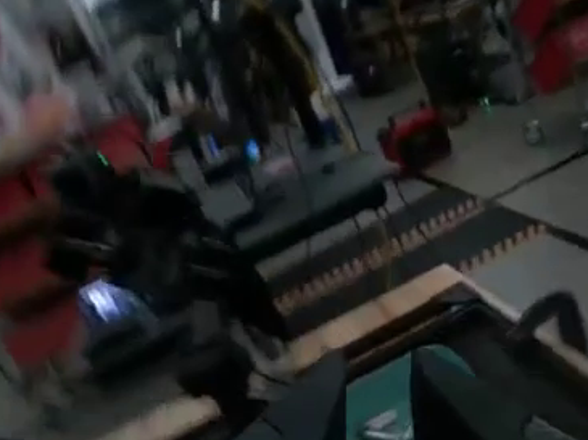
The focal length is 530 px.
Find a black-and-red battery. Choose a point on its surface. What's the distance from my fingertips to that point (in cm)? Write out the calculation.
Where the fingertips would meet: at (375, 369), depth ~ 10.9 cm
Black-and-red battery: at (414, 141), depth ~ 371.3 cm
Ahead = object depth - fingertip depth = 371.3 - 10.9 = 360.4 cm
Right of the fingertips ~ 63.1 cm
Down from the fingertips ~ -100.2 cm
Total distance = sqrt(ahead**2 + right**2 + down**2) = sqrt(360.4**2 + 63.1**2 + (-100.2)**2) = 379.4 cm
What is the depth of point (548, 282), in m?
2.142
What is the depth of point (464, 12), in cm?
437.2
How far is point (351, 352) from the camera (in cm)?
79.6
